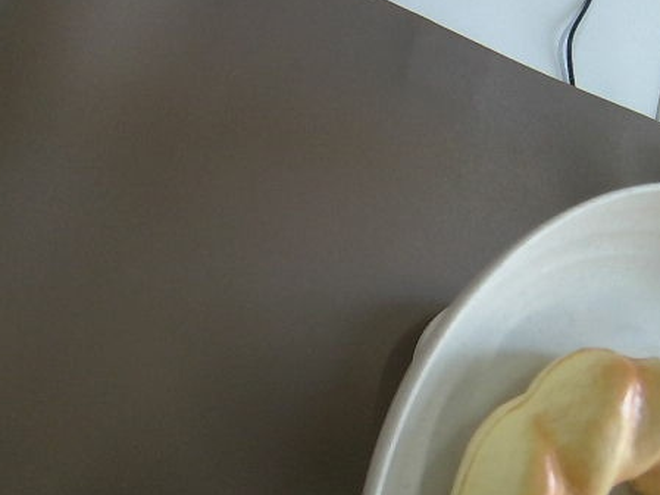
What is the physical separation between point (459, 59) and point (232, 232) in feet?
0.455

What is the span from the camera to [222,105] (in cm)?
28.4

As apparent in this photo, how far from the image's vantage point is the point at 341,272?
0.283m

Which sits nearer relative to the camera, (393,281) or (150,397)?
(150,397)

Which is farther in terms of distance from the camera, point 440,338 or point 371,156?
point 371,156

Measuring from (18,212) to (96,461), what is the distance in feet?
0.315

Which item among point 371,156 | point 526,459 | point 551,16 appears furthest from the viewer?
point 551,16

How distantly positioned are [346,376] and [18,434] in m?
0.122

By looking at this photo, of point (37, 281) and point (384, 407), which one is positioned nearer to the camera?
point (37, 281)

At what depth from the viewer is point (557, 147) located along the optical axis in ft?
1.076

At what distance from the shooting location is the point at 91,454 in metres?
0.241

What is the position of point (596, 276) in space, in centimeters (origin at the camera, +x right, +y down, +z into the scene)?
(7.9, 0.9, 20.6)

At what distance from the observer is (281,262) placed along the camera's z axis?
277 millimetres

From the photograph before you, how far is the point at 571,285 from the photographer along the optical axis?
20.2 cm

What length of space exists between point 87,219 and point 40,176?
0.024 metres

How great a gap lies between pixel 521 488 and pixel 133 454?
0.458 ft

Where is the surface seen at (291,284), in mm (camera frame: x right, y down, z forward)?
(-15, 15, 276)

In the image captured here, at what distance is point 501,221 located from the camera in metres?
0.311

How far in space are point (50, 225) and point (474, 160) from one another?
0.602 feet

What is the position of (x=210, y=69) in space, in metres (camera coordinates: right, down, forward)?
(-0.050, -0.075, 0.286)

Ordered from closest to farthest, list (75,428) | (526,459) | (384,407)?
(526,459) → (75,428) → (384,407)

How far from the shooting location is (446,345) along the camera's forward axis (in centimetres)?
18.2

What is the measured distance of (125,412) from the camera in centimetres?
24.7
